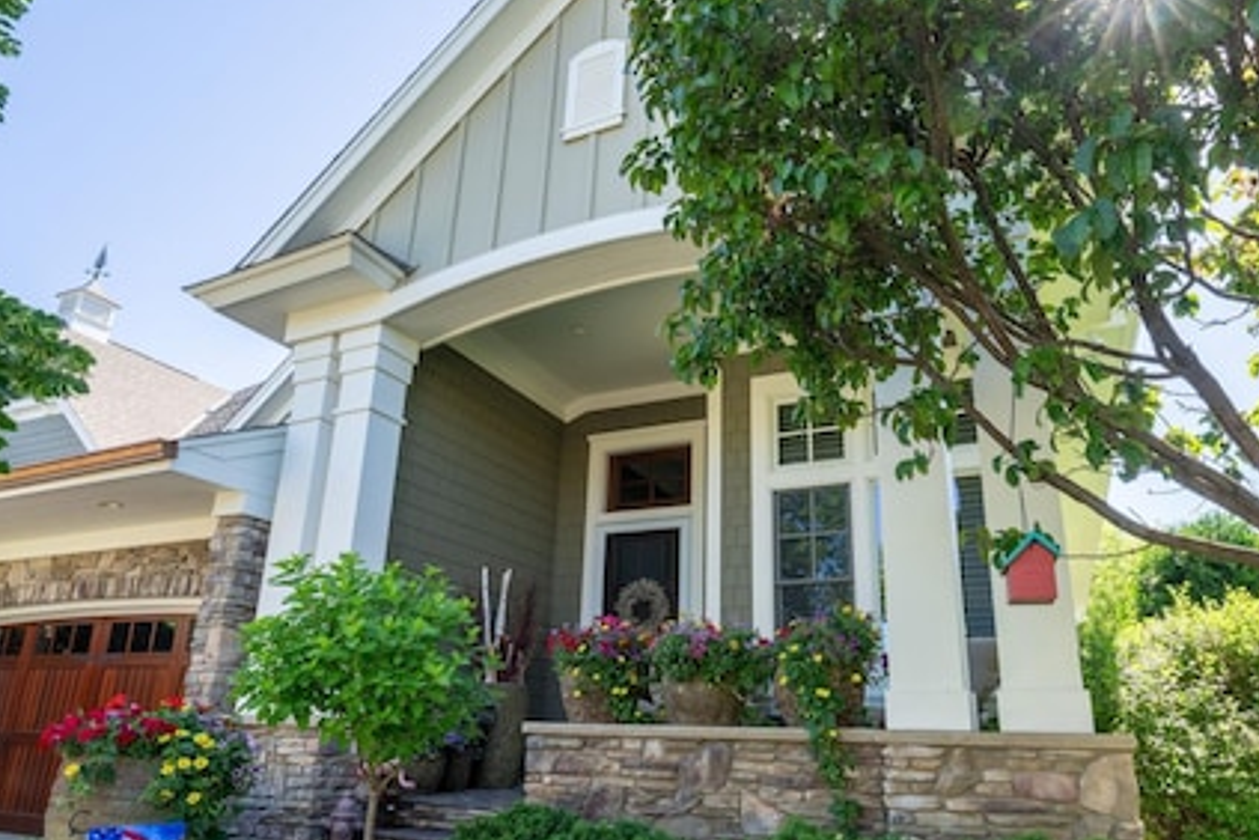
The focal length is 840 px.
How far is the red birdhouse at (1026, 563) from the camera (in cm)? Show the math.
Edge pixels: (1031, 530), (1031, 605)
Actual span ≈ 36.8 cm
Span in pixels = 605 - 530 = 75 px
Depth = focal length * actual span / span in pixels = 840 * 36.8 / 75 = 412.2 cm
